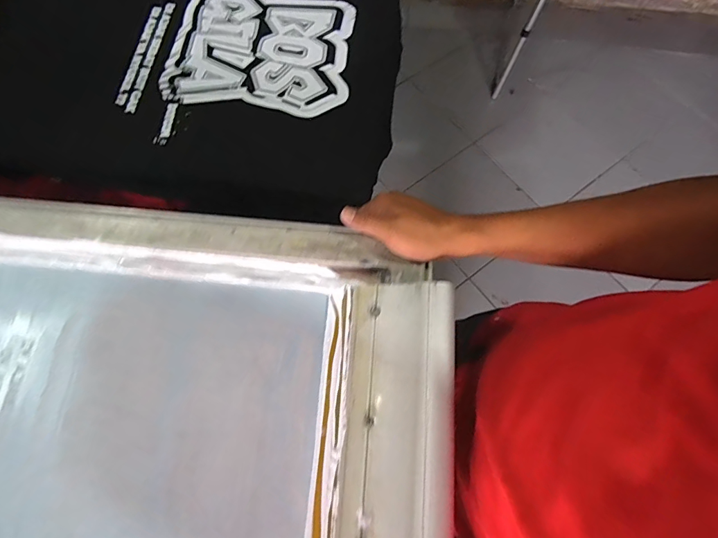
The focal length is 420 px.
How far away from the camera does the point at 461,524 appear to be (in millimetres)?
376

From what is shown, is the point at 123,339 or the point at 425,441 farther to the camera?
the point at 123,339

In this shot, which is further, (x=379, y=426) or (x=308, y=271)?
(x=308, y=271)

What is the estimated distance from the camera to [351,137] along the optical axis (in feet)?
1.916

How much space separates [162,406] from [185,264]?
0.145 m

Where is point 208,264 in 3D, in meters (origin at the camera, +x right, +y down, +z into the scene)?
(-0.164, -0.005, 0.441)

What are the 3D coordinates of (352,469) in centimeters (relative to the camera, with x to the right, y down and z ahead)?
(-0.7, 17.5, 36.9)

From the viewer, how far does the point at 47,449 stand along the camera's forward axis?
1.263 feet

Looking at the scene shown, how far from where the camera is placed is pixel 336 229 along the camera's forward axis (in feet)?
1.438

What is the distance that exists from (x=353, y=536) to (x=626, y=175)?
1749 mm

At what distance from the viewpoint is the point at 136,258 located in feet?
1.444

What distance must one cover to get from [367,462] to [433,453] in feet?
0.191

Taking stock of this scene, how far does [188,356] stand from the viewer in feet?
1.376

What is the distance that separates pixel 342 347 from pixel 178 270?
0.636 ft

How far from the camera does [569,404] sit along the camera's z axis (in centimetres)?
30.3

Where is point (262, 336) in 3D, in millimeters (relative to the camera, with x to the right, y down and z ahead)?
(-102, 70, 430)

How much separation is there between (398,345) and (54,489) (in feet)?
1.134

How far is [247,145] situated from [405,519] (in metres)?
0.481

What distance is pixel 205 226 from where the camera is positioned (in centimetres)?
42.9

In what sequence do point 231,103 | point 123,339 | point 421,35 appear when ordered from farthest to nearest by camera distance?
point 421,35, point 231,103, point 123,339

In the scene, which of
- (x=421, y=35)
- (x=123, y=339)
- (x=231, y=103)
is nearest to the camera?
(x=123, y=339)

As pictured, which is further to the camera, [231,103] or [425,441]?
[231,103]

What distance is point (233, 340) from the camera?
429mm
